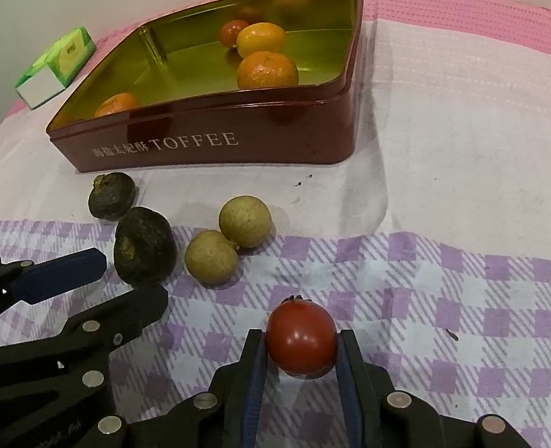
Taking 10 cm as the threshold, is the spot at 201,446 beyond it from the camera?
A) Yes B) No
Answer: B) No
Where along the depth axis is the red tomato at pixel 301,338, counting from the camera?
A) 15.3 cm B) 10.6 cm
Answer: B) 10.6 cm
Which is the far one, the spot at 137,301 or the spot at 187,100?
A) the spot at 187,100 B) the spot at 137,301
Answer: A) the spot at 187,100
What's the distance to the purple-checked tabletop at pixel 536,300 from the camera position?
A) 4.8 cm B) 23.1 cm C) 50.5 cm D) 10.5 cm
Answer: D) 10.5 cm
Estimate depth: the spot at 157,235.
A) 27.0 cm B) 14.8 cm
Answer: B) 14.8 cm
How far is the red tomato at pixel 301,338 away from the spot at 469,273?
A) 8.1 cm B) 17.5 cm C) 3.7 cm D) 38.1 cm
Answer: A) 8.1 cm
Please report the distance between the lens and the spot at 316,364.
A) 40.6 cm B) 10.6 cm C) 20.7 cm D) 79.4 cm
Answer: B) 10.6 cm
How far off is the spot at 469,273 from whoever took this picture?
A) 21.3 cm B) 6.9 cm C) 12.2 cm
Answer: C) 12.2 cm
